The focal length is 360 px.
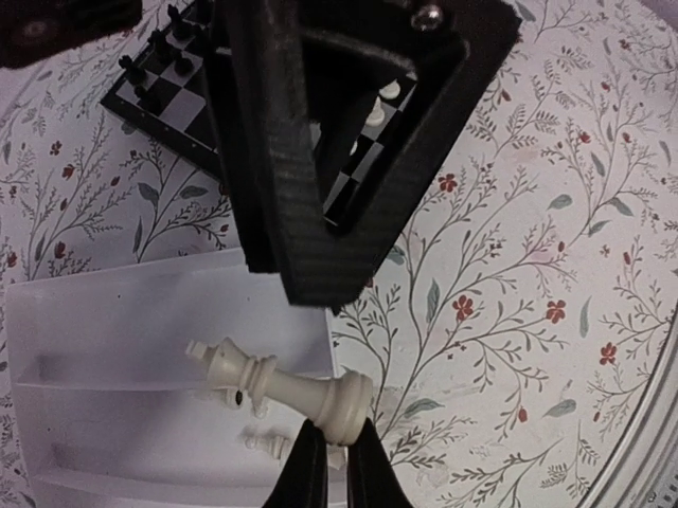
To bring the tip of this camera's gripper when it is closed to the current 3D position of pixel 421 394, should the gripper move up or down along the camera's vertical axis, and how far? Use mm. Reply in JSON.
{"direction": "down", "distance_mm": 43}

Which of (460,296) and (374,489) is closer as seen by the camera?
(374,489)

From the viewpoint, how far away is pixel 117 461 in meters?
0.212

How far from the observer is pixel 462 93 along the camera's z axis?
0.068 metres

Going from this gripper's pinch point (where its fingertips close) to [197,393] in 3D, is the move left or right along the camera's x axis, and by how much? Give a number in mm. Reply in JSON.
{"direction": "left", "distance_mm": 95}

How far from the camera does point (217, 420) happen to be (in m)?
0.218

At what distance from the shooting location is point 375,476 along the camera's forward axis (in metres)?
0.064

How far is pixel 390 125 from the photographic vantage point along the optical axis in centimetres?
23.8

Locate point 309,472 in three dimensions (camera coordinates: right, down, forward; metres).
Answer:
(-0.006, 0.047, 0.066)

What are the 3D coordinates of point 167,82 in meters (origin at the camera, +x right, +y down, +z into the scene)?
(-0.140, -0.139, 0.257)

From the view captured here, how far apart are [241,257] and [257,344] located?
60 millimetres

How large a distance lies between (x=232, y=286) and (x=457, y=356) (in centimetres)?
15.7

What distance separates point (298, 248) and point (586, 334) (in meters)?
0.254

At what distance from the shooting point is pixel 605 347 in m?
0.217

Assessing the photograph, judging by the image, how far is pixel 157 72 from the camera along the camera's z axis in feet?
0.854

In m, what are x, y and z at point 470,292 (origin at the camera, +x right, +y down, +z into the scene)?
(0.091, 0.029, 0.231)

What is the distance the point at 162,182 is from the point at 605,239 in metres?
0.353

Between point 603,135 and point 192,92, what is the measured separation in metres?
0.353

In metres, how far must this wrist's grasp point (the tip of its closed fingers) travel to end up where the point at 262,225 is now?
0.067

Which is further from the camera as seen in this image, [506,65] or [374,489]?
[506,65]

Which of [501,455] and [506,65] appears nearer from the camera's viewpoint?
[501,455]

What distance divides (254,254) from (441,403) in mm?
172

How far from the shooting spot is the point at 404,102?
0.242 m

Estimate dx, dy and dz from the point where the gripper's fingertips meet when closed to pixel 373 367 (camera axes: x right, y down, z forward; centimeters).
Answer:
(2.4, 2.5, 13.0)

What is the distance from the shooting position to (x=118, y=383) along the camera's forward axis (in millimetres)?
224
